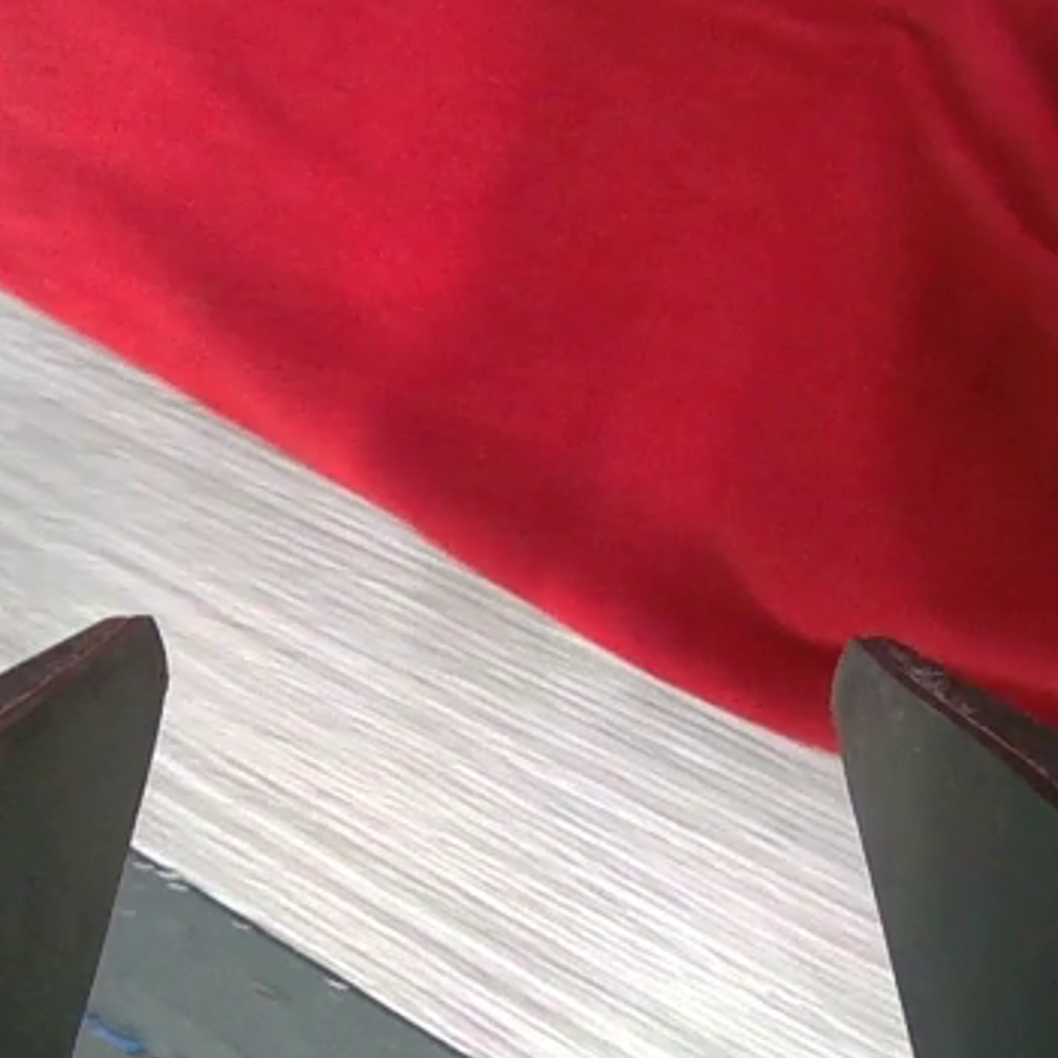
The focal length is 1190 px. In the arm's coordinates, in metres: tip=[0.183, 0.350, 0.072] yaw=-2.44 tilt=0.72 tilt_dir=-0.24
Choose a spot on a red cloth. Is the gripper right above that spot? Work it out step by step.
Red cloth: at (800, 218)
Going straight down, the gripper lands at: (635, 548)
Gap right in the picture ~ 0.023 m
Gap up in the picture ~ 0.052 m
Picture right, in the arm's axes = (cos(yaw), sin(yaw)) = (cos(-2.44), sin(-2.44)) = (-0.764, -0.645)
Picture up, in the arm's axes = (-sin(yaw), cos(yaw)) = (0.645, -0.764)
Move = gap right * picture right + gap up * picture up = 0.023 * (-0.764, -0.645) + 0.052 * (0.645, -0.764) = (0.016, -0.055) m
Goal = tip + move = (0.183, 0.350) + (0.016, -0.055) = (0.199, 0.295) m
Distance to move = sqrt(0.016**2 + (-0.055)**2) = 0.057 m
Lined up (within 0.02 m)? 0.057 >= 0.02, so no
